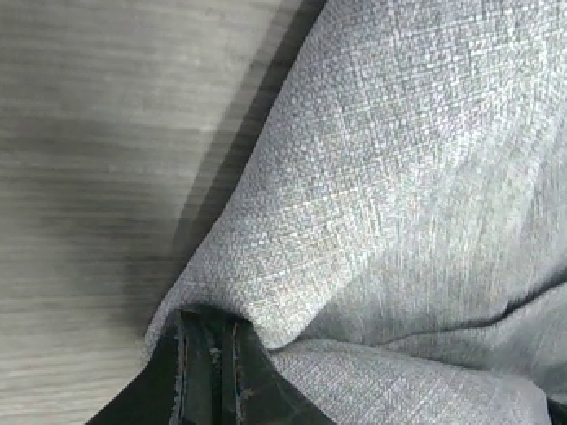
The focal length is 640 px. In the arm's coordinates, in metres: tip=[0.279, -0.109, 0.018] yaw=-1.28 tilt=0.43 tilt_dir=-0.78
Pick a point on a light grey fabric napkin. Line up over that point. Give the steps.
Light grey fabric napkin: pixel (484, 215)
Spot straight below the gripper: (200, 302)
Offset right in the image ≈ 0.073 m
Offset up in the image ≈ 0.014 m
Image right, in the arm's axes = (cos(yaw), sin(yaw)) = (cos(-1.28), sin(-1.28)) = (0.287, -0.958)
Image up, in the arm's axes = (-sin(yaw), cos(yaw)) = (0.958, 0.287)
Move = offset right × image right + offset up × image up = 0.073 × (0.287, -0.958) + 0.014 × (0.958, 0.287) = (0.034, -0.066) m
Goal = tip + move = (0.279, -0.109) + (0.034, -0.066) = (0.313, -0.175) m
Length of the move = √(0.034² + (-0.066)²) = 0.074 m
Lined up already (within 0.02 m)? 0.074 ≥ 0.02, so no
